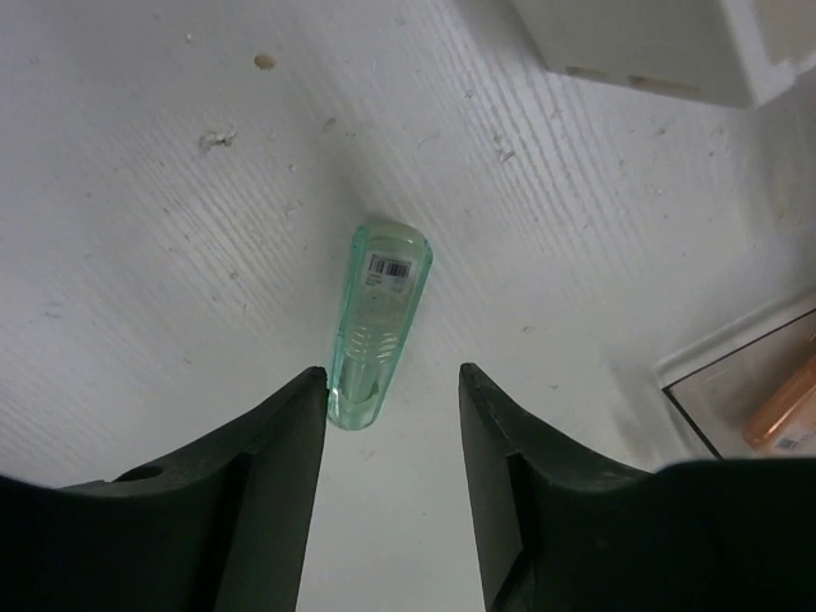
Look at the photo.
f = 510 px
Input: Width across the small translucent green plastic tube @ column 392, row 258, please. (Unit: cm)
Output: 2.3 centimetres
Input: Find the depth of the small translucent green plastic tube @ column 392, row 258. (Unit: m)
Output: 0.162 metres
